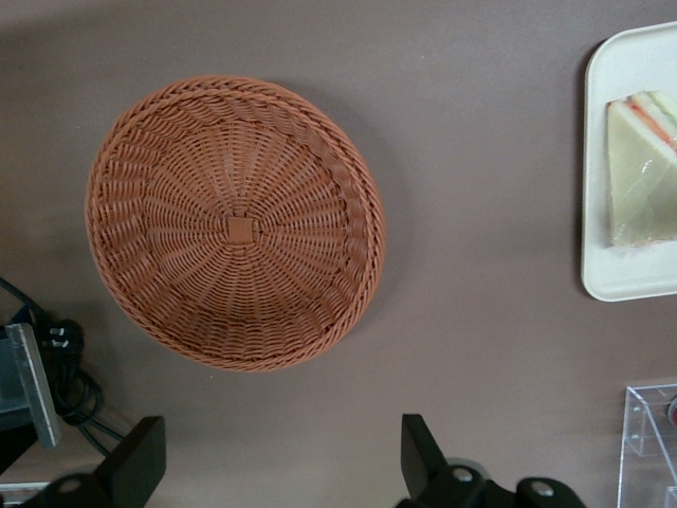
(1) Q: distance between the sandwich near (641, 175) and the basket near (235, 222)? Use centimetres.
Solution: ~39.9 cm
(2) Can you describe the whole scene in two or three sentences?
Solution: A round, reddish-brown woven basket sits empty on a plain grey-brown surface, with a wrapped sandwich on a white tray at the right edge. Black gripper parts reach in from the bottom, and a coiled black cable lies near a metal-edged object on the left. Part of a clear, transparent container shows in the lower right corner.
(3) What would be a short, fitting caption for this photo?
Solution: Tabletop with basket and sandwich
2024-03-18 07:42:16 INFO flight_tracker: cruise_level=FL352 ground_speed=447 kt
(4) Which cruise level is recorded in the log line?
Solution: FL352
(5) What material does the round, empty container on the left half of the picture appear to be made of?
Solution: Wicker
